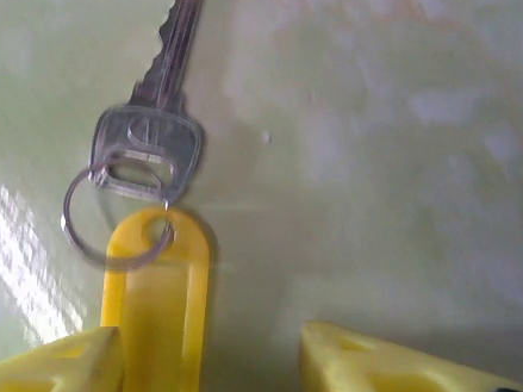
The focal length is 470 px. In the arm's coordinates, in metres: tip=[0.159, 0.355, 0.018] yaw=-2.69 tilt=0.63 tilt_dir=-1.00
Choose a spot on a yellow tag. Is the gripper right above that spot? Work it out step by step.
Yellow tag: at (156, 319)
Going straight down, the gripper lands at: (213, 341)
Gap right in the picture ≈ -0.012 m
Gap up in the picture ≈ 0.005 m
Picture right, in the arm's axes = (cos(yaw), sin(yaw)) = (cos(-2.69), sin(-2.69)) = (-0.900, -0.436)
Picture up, in the arm's axes = (-sin(yaw), cos(yaw)) = (0.436, -0.900)
Move = gap right * picture right + gap up * picture up = -0.012 * (-0.900, -0.436) + 0.005 * (0.436, -0.900) = (0.013, 0.001) m
Target = tip + move = (0.159, 0.355) + (0.013, 0.001) = (0.172, 0.356) m
Length of the move = sqrt(0.013^2 + 0.001^2) = 0.013 m
Lined up (within 0.02 m)? 0.013 < 0.02, so yes
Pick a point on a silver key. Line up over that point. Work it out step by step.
Silver key: at (157, 122)
Going straight down, the gripper lands at: (213, 341)
Gap right in the picture ≈ -0.011 m
Gap up in the picture ≈ 0.048 m
Picture right, in the arm's axes = (cos(yaw), sin(yaw)) = (cos(-2.69), sin(-2.69)) = (-0.900, -0.436)
Picture up, in the arm's axes = (-sin(yaw), cos(yaw)) = (0.436, -0.900)
Move = gap right * picture right + gap up * picture up = -0.011 * (-0.900, -0.436) + 0.048 * (0.436, -0.900) = (0.031, -0.038) m
Target = tip + move = (0.159, 0.355) + (0.031, -0.038) = (0.190, 0.317) m
Length of the move = sqrt(0.031^2 + (-0.038)^2) = 0.049 m
Lined up to begin with (within 0.02 m)? 0.049 >= 0.02, so no
